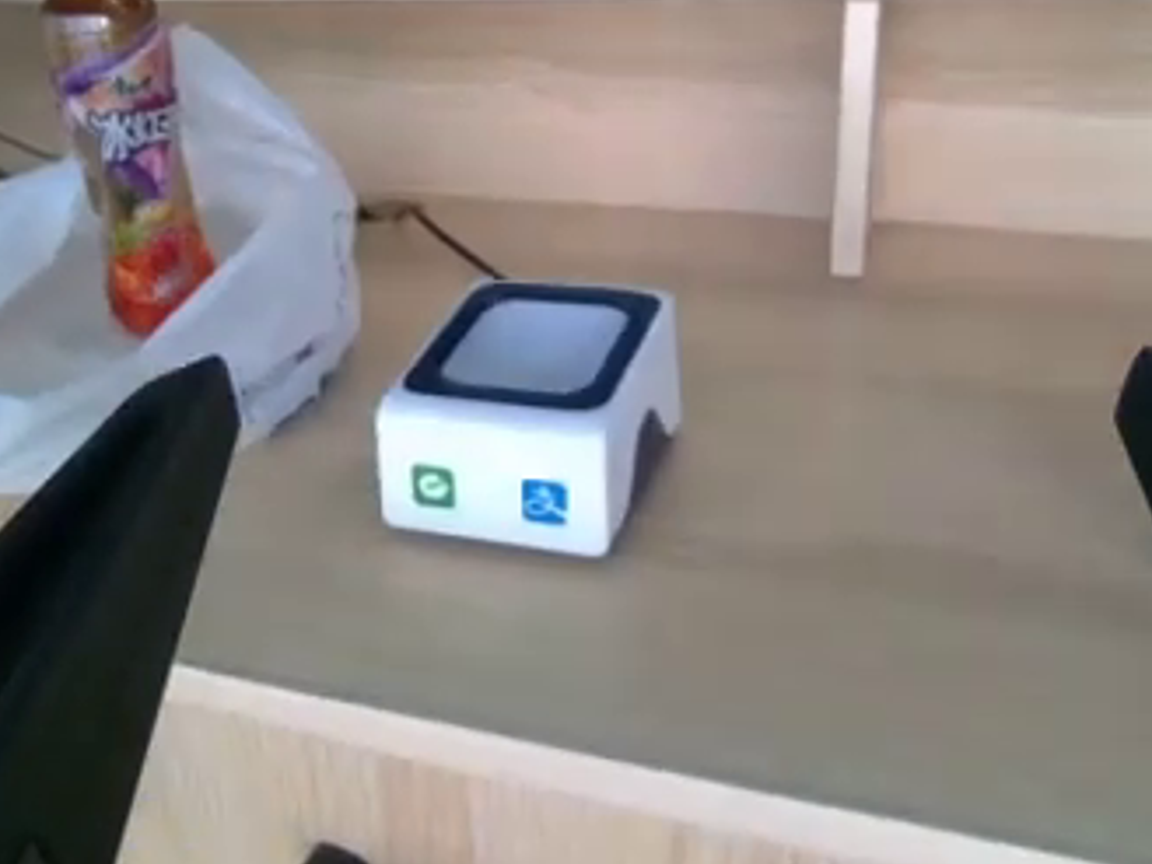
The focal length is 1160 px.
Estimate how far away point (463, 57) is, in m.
0.779
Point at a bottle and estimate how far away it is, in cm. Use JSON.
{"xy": [103, 33], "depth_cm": 56.6}
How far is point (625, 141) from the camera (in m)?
0.775
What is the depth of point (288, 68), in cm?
82.7
